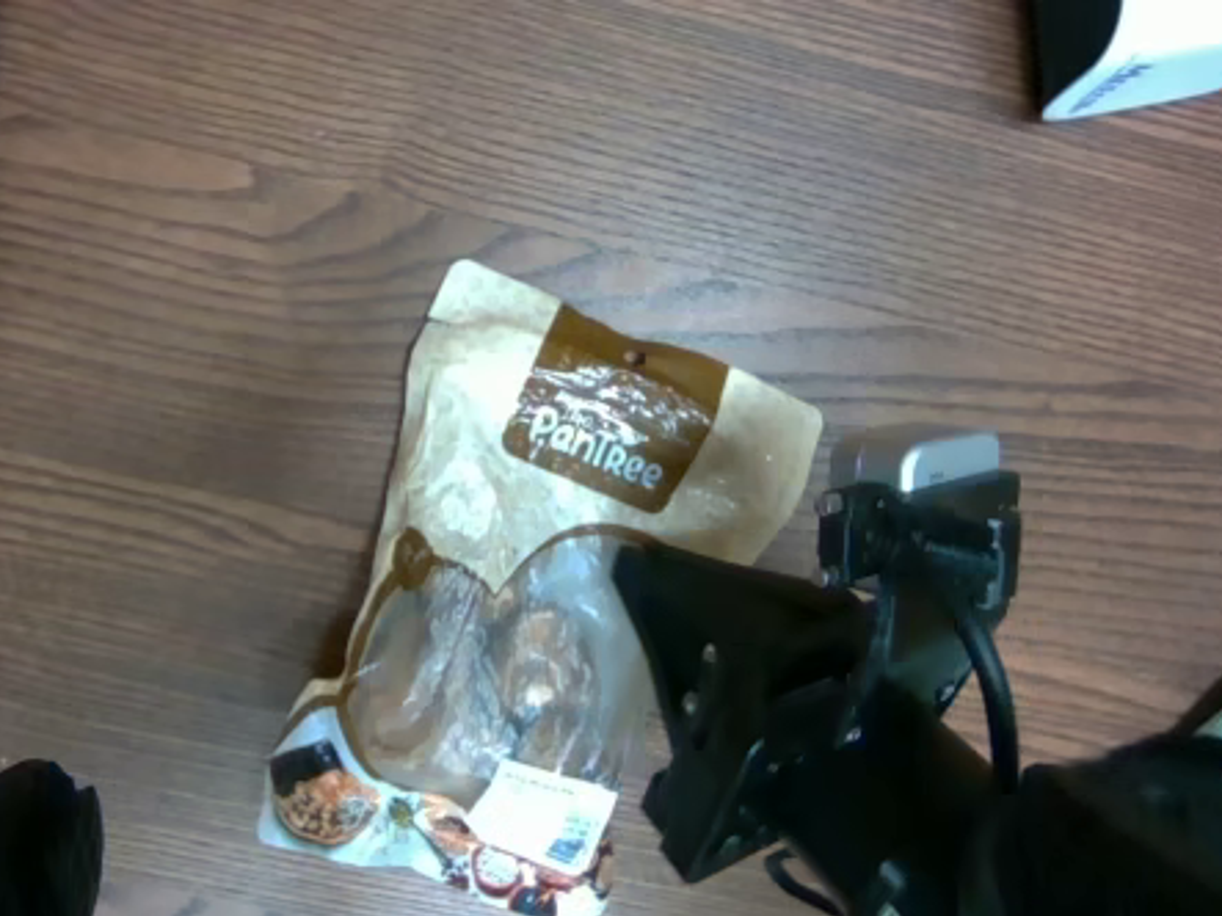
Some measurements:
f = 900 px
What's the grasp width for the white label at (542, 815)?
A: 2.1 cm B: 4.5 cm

B

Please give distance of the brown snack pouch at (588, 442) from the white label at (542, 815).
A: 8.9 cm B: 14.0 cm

B

